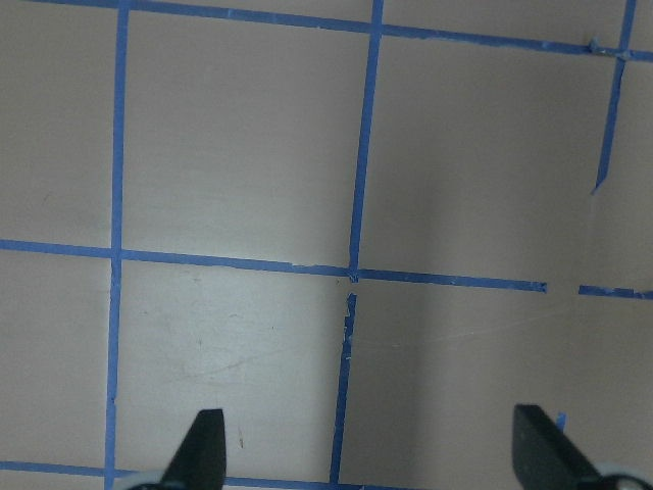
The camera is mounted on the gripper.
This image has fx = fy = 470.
<question>Report the depth value at pixel [467, 355].</question>
<answer>Approximately 50 cm.</answer>
<question>Need depth of pixel [34, 259] from the camera.</question>
<answer>Around 47 cm.</answer>
<question>what depth is pixel [450, 252] at</question>
<answer>48 cm from the camera.</answer>
